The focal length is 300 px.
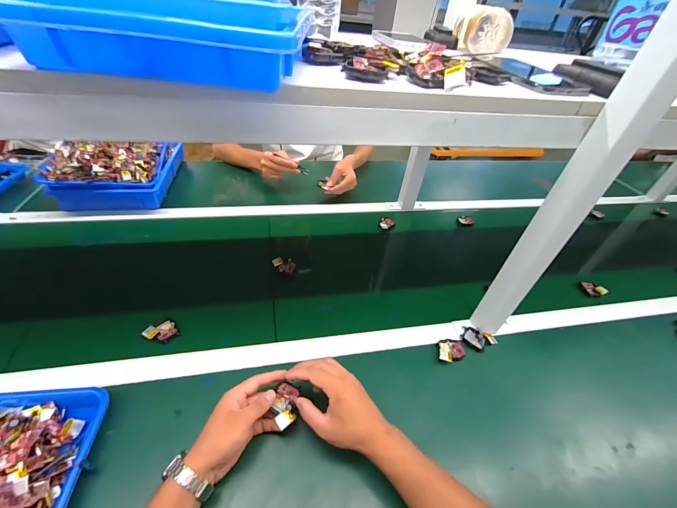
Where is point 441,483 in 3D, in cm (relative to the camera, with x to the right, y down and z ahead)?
(11.8, 26.3, 35.1)

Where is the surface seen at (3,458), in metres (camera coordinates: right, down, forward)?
(-0.381, 0.232, 0.345)

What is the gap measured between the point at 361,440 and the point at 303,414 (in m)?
0.080

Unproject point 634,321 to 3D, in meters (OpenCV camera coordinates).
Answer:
(0.593, 0.136, 0.613)

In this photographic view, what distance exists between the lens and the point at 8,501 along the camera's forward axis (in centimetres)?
33.3

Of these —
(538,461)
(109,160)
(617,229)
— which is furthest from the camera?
(617,229)

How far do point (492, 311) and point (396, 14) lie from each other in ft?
7.845

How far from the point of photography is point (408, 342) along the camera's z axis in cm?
56.2

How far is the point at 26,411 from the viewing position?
1.330 ft

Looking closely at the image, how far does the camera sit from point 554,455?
0.446 meters

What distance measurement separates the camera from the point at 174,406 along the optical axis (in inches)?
17.68

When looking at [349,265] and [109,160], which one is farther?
[349,265]

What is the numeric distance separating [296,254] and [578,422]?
3.370 feet

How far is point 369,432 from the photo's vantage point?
37.3 cm

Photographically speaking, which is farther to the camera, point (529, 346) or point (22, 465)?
point (529, 346)

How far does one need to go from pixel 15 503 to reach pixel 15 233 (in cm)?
74.8

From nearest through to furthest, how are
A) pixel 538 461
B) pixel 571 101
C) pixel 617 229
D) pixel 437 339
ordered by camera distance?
pixel 571 101, pixel 538 461, pixel 437 339, pixel 617 229

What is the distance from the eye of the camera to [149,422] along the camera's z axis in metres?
0.431

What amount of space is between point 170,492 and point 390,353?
0.360 m

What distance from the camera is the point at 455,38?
1.781 ft

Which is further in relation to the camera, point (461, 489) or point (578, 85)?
point (578, 85)

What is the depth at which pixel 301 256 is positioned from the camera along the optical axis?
1318 mm

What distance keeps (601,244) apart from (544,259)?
39.01 inches
